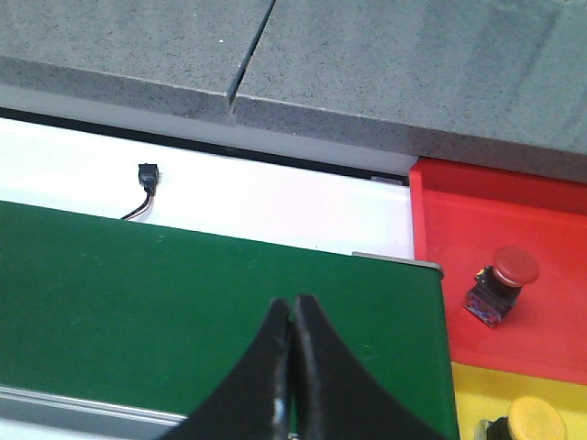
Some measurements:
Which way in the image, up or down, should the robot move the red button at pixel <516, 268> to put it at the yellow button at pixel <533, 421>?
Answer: down
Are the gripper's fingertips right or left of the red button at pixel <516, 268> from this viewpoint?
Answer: left
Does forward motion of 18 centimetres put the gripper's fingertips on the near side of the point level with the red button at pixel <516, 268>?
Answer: yes
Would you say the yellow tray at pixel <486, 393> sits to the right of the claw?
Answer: yes
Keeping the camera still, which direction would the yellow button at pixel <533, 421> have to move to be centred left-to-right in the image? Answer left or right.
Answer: left
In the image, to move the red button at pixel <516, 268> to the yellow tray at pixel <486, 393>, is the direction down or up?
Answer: down
